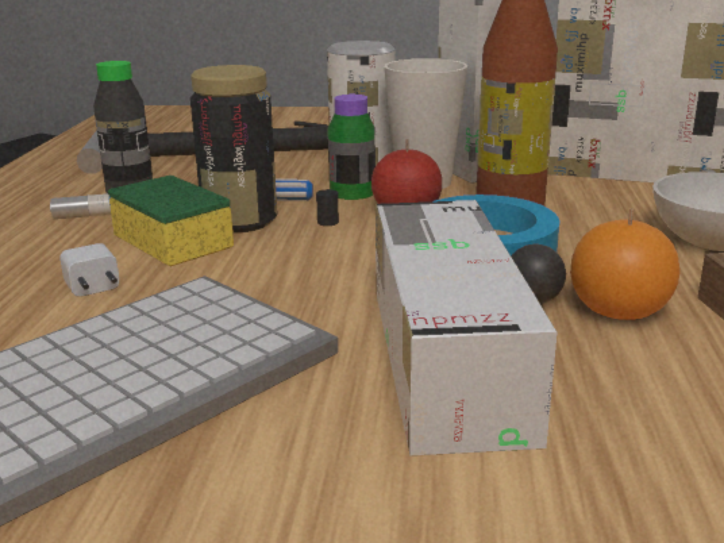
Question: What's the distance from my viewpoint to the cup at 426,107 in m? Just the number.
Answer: 0.729

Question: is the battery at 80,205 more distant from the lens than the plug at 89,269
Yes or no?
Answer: yes

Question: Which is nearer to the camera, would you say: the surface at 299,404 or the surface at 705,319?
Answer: surface at 299,404

